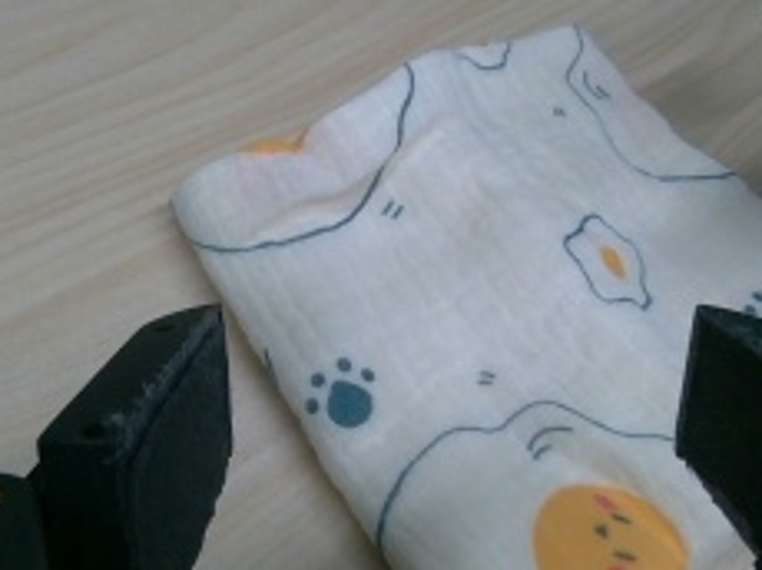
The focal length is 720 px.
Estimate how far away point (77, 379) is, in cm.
16.0
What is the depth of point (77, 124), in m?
0.20
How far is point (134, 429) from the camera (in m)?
0.07
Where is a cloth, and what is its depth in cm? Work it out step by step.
Location: (468, 250)
Endpoints: (350, 105), (727, 542)
Apparent size = sqrt((727 - 350)^2 + (542 - 105)^2) = 577 px
True size: about 13.9 cm
Distance from the camera = focal length * true size / apparent size = 720 * 13.9 / 577 = 17.3 cm
